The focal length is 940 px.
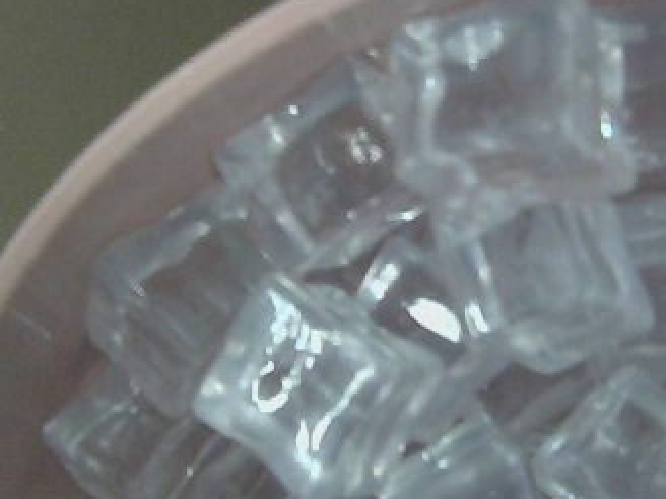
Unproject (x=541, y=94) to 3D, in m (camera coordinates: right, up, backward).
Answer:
(0.026, 0.020, -0.119)

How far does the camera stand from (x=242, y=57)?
0.12 meters

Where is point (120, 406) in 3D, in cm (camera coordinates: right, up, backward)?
(-3.2, -2.4, -14.5)

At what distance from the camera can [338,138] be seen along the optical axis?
0.424 ft

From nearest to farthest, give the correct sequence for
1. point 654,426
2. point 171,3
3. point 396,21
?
point 396,21
point 654,426
point 171,3

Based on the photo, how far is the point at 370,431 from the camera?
0.13 meters

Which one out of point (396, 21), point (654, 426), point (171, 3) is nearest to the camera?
point (396, 21)

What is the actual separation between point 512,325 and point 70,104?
12.3 centimetres

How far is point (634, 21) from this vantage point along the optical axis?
12.0 cm

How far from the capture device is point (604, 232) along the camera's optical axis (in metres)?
0.13

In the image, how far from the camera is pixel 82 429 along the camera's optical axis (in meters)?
0.14

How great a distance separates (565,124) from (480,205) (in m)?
0.02

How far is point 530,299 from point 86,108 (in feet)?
0.40

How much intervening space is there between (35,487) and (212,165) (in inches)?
2.26

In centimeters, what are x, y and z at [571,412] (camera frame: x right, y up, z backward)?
(3.7, -2.5, -14.3)

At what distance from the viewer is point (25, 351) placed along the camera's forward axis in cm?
12.7

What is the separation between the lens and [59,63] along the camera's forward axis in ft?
0.69

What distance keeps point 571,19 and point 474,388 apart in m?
0.06

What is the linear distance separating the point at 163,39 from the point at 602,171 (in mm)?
114

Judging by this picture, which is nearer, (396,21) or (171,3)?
(396,21)

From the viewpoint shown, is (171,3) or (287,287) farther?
(171,3)

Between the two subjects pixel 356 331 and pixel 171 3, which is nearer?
pixel 356 331

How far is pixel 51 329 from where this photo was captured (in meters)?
0.13
